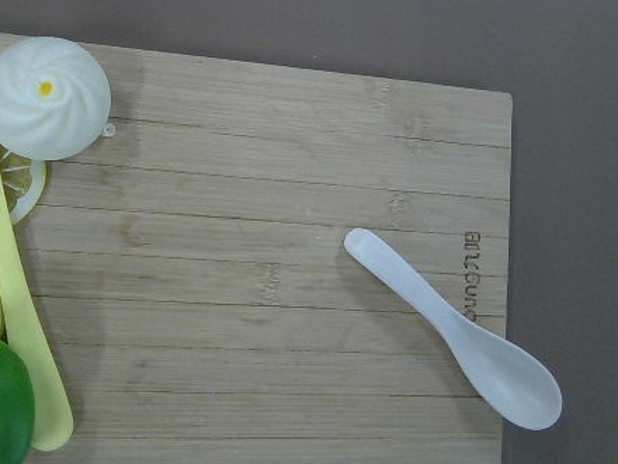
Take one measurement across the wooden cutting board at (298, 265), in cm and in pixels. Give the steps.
Real size ≈ 27.0 cm
Edge pixels: (25, 258), (506, 272)
Size in the image = √((506 - 25)² + (272 - 258)²) = 481 px
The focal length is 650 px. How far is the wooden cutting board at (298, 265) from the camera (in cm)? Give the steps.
Depth = focal length · real size / size in the image = 650 · 27.0 / 481 = 36.5 cm
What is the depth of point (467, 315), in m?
0.38
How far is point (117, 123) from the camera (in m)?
0.35
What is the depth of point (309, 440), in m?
0.35
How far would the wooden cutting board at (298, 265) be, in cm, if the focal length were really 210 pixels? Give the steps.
Depth = focal length · real size / size in the image = 210 · 27.0 / 481 = 11.8 cm
